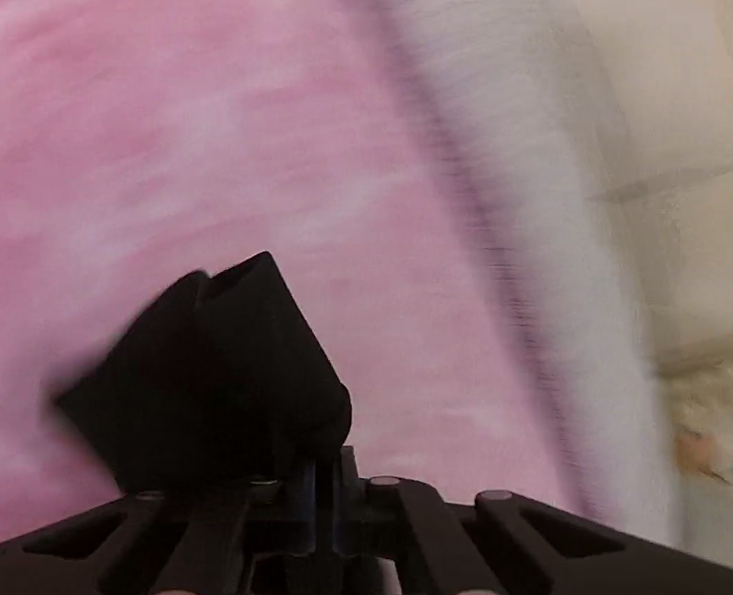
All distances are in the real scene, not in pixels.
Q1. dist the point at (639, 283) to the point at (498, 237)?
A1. 154.0cm.

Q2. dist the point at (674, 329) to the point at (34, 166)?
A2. 220.5cm.

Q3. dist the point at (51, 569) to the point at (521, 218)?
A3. 58.7cm.

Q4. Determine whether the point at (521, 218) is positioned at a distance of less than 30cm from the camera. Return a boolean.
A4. False

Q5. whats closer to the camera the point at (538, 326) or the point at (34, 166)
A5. The point at (34, 166).

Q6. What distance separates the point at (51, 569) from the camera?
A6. 5.7cm.

